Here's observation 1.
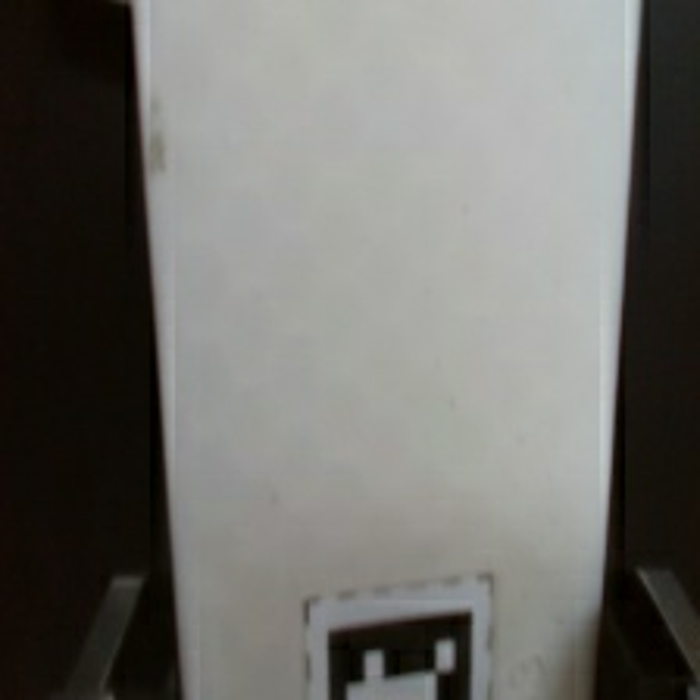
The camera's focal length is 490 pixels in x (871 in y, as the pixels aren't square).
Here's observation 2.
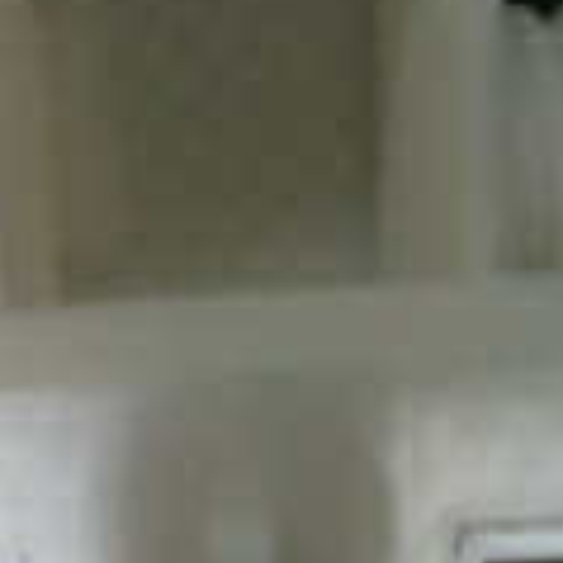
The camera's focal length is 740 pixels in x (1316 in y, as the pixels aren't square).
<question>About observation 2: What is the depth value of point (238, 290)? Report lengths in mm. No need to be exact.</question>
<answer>The depth is 139 millimeters.</answer>
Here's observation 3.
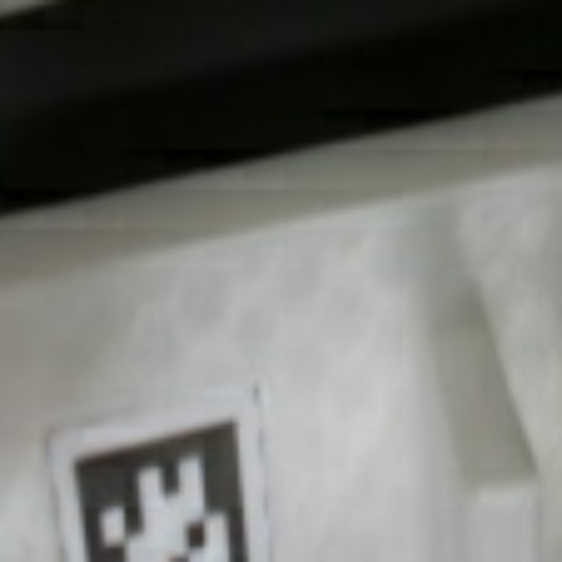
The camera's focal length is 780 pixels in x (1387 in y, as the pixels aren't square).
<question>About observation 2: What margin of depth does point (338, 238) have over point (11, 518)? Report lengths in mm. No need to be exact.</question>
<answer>About 67 millimeters further away.</answer>
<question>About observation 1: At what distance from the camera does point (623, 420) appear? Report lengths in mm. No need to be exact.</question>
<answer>Depth: 258 millimeters.</answer>
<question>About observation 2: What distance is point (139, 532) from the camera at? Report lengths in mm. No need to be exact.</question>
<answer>About 75 millimeters from the camera.</answer>
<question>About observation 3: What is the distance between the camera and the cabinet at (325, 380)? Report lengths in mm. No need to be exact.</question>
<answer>The camera is 95 millimeters from the cabinet at (325, 380).</answer>
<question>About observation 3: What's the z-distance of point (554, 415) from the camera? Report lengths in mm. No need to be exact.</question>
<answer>Looks like 97 millimeters.</answer>
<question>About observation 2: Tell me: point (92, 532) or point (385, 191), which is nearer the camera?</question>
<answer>Point (92, 532), it seems.</answer>
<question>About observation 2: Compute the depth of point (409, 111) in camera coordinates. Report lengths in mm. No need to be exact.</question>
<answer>Point (409, 111) sits about 131 millimeters away.</answer>
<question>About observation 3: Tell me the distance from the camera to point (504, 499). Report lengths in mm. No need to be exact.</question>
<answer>That's 78 millimeters.</answer>
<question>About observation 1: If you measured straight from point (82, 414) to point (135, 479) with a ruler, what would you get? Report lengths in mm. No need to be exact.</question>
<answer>I get 28 millimeters.</answer>
